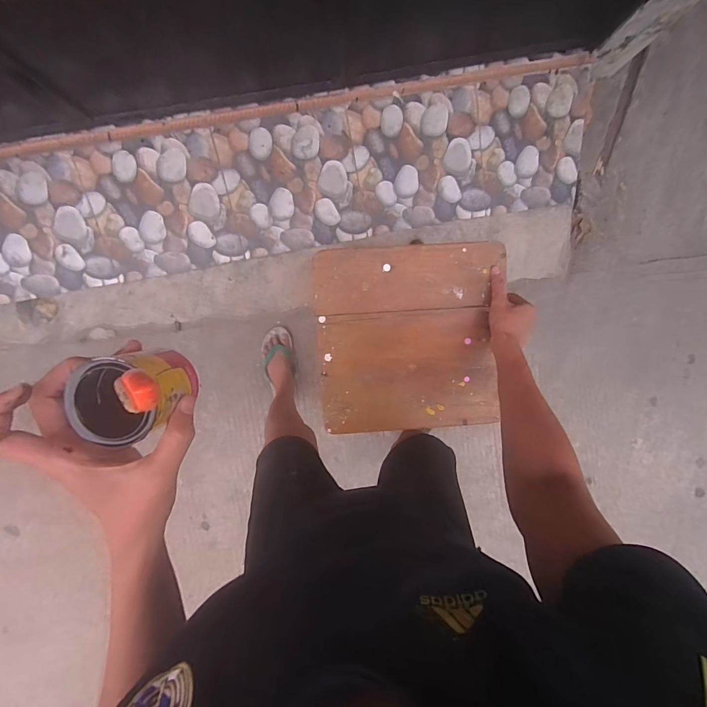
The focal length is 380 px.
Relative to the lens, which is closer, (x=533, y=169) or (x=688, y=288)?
(x=533, y=169)

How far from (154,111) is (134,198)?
25.3cm

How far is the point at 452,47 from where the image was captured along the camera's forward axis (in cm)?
105.2

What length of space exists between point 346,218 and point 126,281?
2.405 feet

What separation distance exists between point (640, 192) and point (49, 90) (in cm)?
190.5

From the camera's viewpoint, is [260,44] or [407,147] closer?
[260,44]

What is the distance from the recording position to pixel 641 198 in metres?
1.417

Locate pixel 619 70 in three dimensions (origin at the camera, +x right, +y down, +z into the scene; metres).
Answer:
(0.897, -0.955, 1.236)

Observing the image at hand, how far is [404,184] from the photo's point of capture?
1217 mm

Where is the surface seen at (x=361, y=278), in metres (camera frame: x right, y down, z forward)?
(0.015, -0.115, 0.583)

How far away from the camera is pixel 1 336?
1.303 meters

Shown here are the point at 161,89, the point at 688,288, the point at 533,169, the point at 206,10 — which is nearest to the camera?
the point at 206,10

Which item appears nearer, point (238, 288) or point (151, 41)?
point (151, 41)

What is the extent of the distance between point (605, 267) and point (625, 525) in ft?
3.300

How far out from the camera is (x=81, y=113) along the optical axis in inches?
42.10

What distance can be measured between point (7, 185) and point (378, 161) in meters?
1.075

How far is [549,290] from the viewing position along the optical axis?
1.340m

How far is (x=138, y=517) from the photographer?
0.269 m

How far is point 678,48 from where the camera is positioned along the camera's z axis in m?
1.409

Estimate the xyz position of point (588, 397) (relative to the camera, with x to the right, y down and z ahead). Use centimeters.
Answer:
(87.3, 16.4, 138.3)

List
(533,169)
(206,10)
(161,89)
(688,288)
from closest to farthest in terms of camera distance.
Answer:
(206,10), (161,89), (533,169), (688,288)

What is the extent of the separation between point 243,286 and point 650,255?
58.45 inches

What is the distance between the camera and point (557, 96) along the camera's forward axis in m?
1.156
